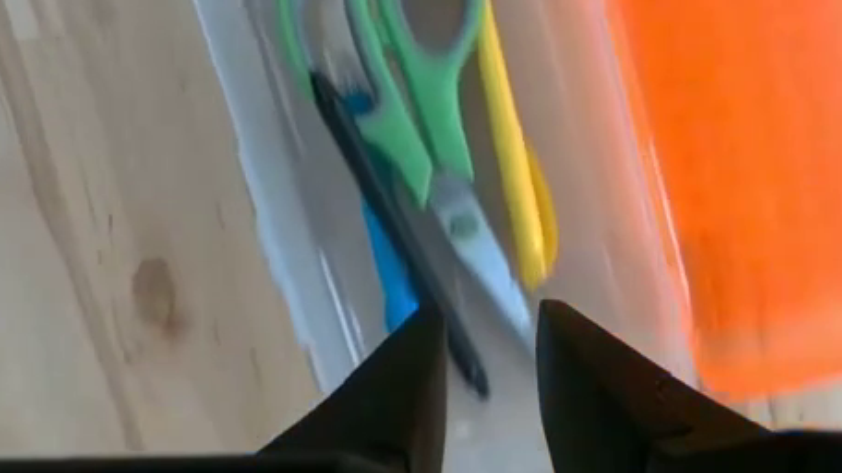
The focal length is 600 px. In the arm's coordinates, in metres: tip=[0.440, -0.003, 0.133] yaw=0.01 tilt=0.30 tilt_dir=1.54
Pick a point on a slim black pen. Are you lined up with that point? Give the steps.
Slim black pen: pixel (338, 121)
Going straight down, the gripper lands at: (454, 251)
Offset right in the image ~ -0.042 m
Offset up in the image ~ 0.047 m
Image right, in the arm's axes = (cos(yaw), sin(yaw)) = (cos(0.01), sin(0.01)) = (1.000, 0.010)
Image up, in the arm's axes = (-sin(yaw), cos(yaw)) = (-0.010, 1.000)
Move = offset right * image right + offset up * image up = -0.042 * (1.000, 0.010) + 0.047 * (-0.010, 1.000) = (-0.042, 0.047) m
New position = tip + move = (0.440, -0.003) + (-0.042, 0.047) = (0.398, 0.044) m
Distance to move = sqrt((-0.042)**2 + 0.047**2) = 0.063 m
Lined up (within 0.02 m)? 0.063 >= 0.02, so no
